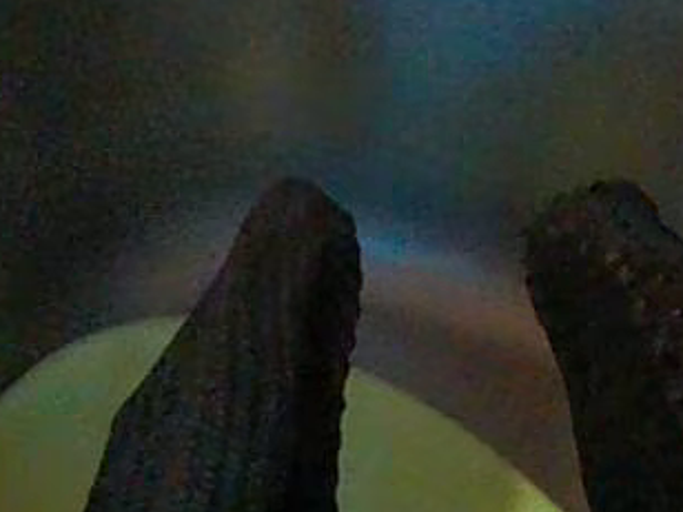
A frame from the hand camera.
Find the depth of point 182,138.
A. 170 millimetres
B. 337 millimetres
B
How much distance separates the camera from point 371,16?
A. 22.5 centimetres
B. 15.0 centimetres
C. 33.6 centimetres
C
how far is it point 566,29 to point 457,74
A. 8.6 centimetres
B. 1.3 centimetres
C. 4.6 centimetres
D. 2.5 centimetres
C
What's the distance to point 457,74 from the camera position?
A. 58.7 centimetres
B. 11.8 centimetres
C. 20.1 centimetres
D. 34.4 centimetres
D
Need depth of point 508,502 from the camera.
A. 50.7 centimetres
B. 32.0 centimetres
B
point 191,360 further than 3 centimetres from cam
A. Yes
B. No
A
